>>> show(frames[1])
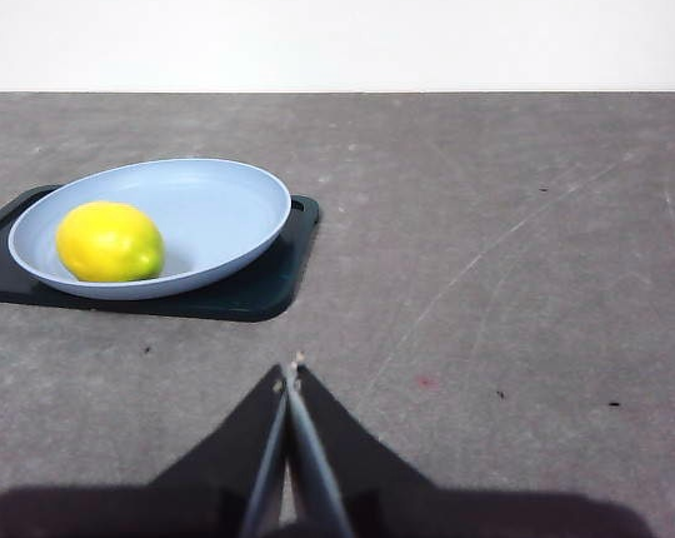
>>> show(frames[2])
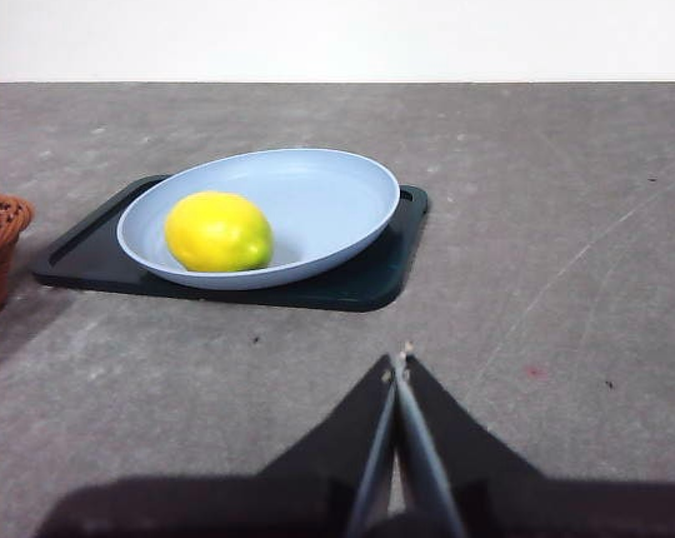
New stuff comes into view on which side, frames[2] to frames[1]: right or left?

Right

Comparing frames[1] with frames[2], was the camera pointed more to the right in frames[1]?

Yes

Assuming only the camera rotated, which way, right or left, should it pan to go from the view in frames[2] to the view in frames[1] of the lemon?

Right

